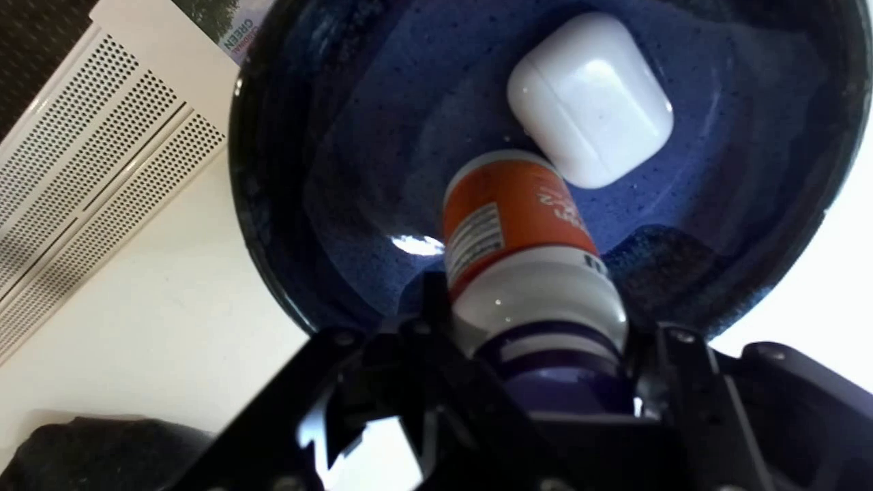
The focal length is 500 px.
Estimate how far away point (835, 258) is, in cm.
25.1
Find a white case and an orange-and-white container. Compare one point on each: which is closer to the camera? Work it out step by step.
White case: pixel (593, 101), depth ≈ 17.3 cm
Orange-and-white container: pixel (539, 284), depth ≈ 13.9 cm
Compare the depths: 13.9 < 17.3
Answer: orange-and-white container
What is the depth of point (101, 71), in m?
0.356
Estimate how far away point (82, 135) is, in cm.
38.1
